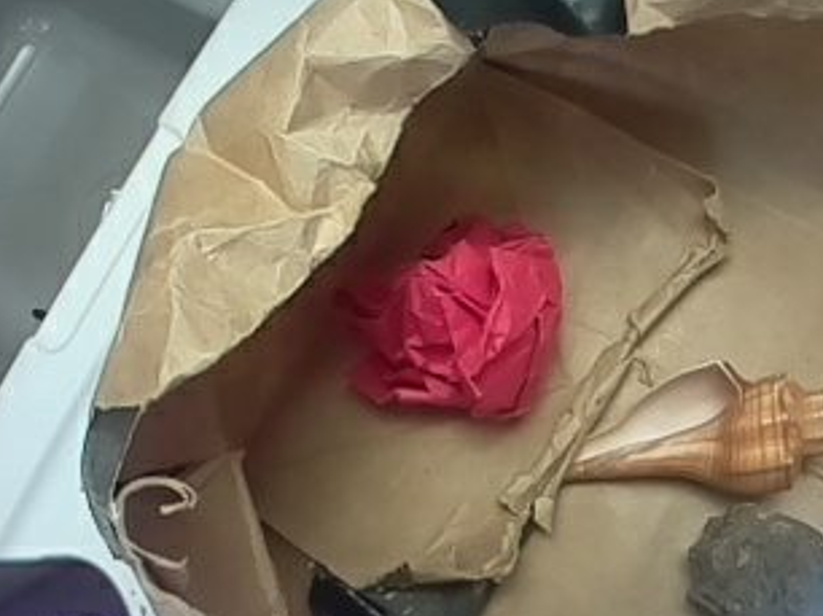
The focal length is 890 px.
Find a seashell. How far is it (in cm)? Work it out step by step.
Pixel: (727, 434)
Endpoints: (709, 488), (719, 365)
Size in the image = √((719 − 709)² + (488 − 365)²) = 123 px
Real size ≈ 3.1 cm
Depth = focal length × real size ÷ size in the image = 890 × 3.1 ÷ 123 = 22.4 cm
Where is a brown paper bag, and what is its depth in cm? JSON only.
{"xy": [437, 47], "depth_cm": 15.8}
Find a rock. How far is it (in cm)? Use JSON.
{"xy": [762, 574], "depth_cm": 20.7}
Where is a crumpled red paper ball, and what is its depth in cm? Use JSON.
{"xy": [455, 318], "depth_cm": 21.3}
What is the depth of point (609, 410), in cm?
24.1
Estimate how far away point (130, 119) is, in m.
0.389
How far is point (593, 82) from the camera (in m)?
0.263
